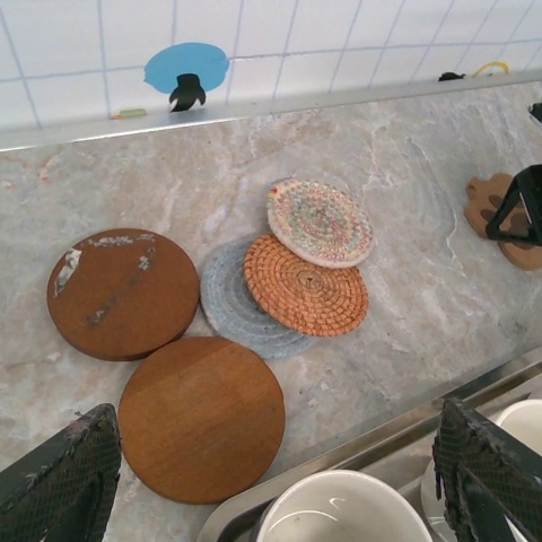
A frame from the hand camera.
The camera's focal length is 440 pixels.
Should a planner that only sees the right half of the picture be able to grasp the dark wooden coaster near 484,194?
yes
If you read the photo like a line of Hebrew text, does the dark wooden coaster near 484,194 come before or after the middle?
before
